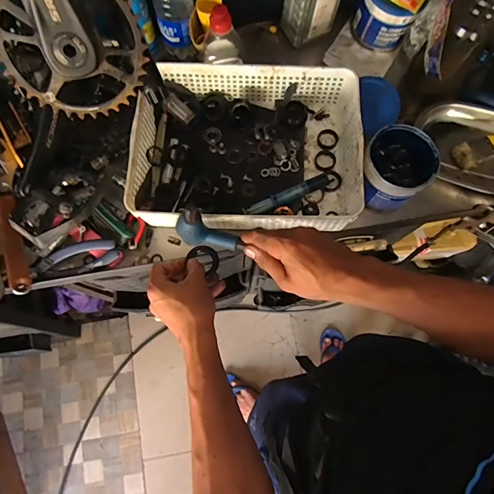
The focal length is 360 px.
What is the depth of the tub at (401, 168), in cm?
55.2
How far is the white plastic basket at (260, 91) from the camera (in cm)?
55.7
